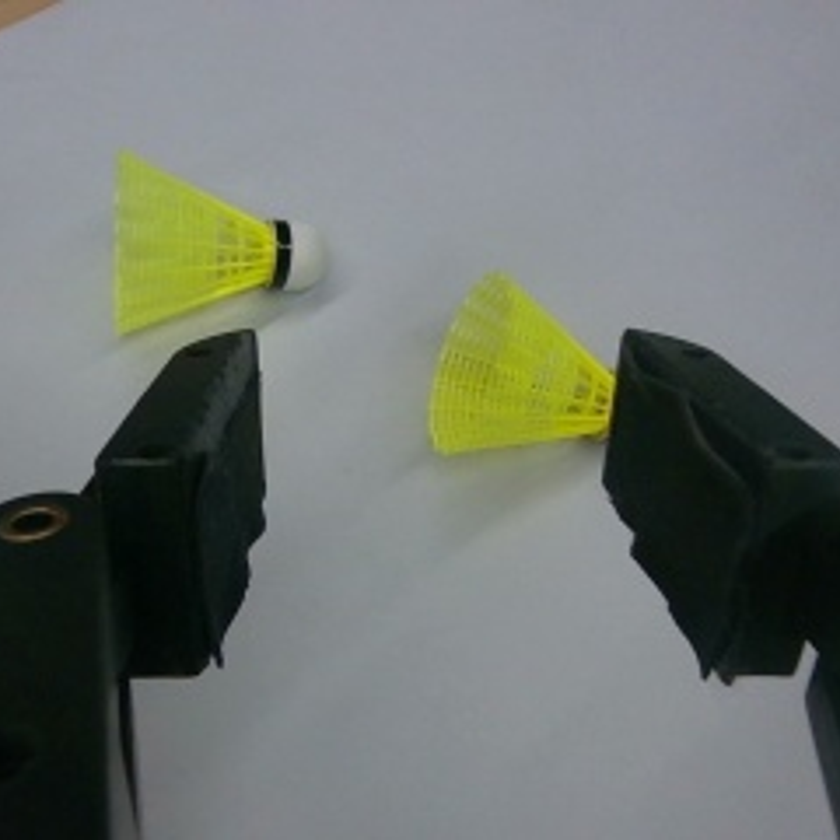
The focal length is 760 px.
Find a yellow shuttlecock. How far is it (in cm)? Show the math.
Location: (201, 253)
Edges: (117, 241), (320, 241)
Size in pixels = 320 - 117 = 203 px
Actual size ≈ 7.4 cm
Depth = focal length × actual size / size in pixels = 760 × 7.4 / 203 = 27.7 cm
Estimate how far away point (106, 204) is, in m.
0.316
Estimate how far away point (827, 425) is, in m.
0.295
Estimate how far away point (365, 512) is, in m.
0.269
